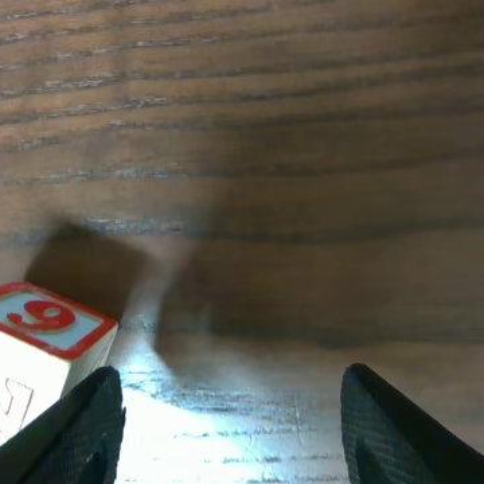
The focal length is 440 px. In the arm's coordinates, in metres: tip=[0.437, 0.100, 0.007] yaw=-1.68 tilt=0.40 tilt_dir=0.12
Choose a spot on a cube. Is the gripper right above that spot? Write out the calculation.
Cube: pixel (20, 342)
Where the gripper would land: (233, 374)
Error right in the image ≈ -0.041 m
Error up in the image ≈ 0.014 m
Image right, in the arm's axes = (cos(yaw), sin(yaw)) = (cos(-1.68), sin(-1.68)) = (-0.109, -0.994)
Image up, in the arm's axes = (-sin(yaw), cos(yaw)) = (0.994, -0.109)
Move = error right × image right + error up × image up = -0.041 × (-0.109, -0.994) + 0.014 × (0.994, -0.109) = (0.018, 0.039) m
Target = tip + move = (0.437, 0.100) + (0.018, 0.039) = (0.455, 0.139) m
Distance to move = √(0.018² + 0.039²) = 0.043 m
Lined up (within 0.02 m)? 0.043 ≥ 0.02, so no
